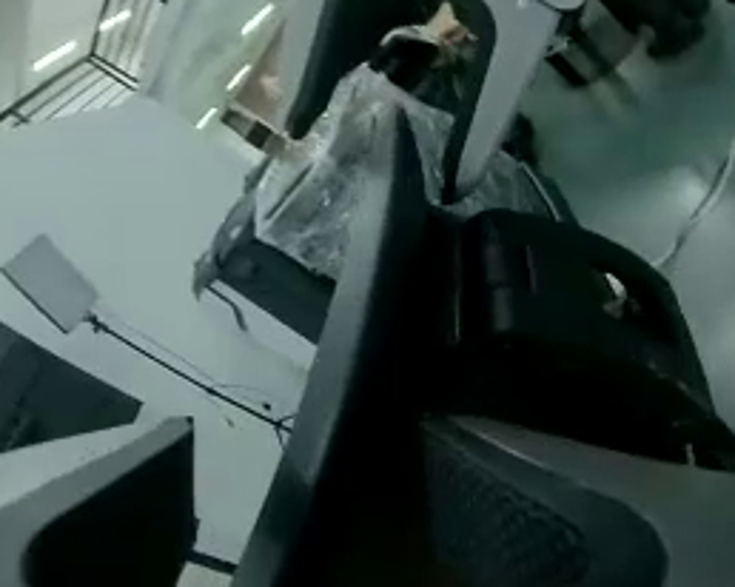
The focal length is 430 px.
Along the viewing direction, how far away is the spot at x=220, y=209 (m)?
2.615 m
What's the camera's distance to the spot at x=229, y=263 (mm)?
1788 mm
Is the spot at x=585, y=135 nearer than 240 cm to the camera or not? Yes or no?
yes
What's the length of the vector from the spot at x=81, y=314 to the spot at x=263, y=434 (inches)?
39.6 in
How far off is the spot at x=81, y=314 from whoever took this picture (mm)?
1589 mm
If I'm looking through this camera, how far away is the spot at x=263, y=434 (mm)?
2034 mm
